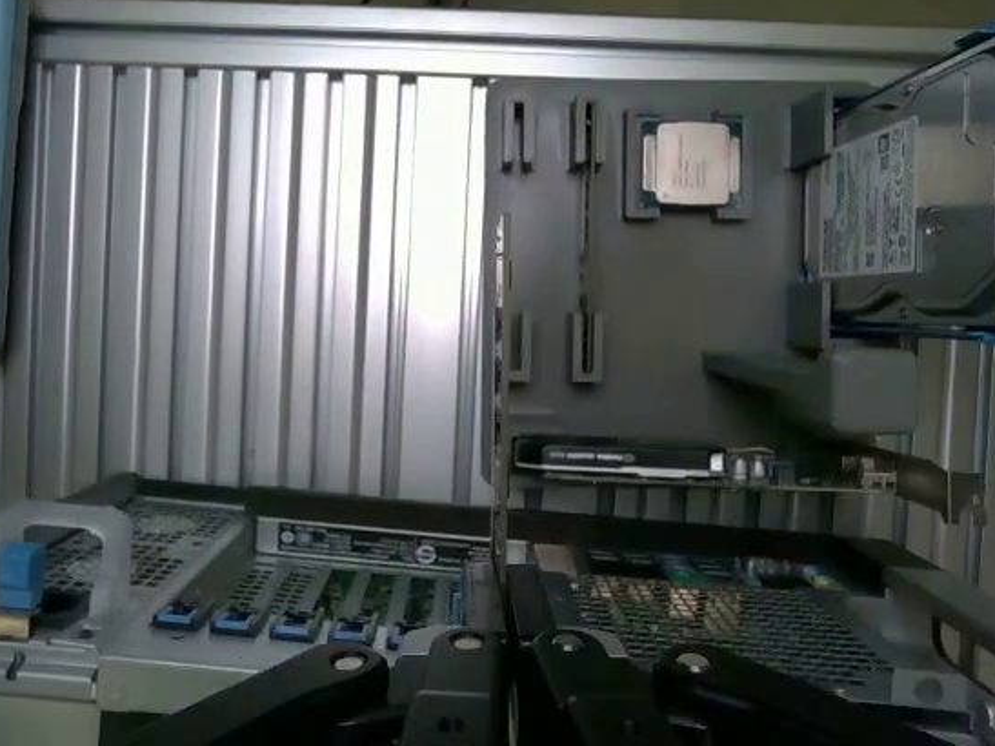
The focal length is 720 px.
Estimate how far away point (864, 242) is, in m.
0.309
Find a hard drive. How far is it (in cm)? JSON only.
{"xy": [915, 195], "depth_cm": 27.5}
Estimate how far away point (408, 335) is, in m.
0.390
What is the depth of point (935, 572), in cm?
32.2
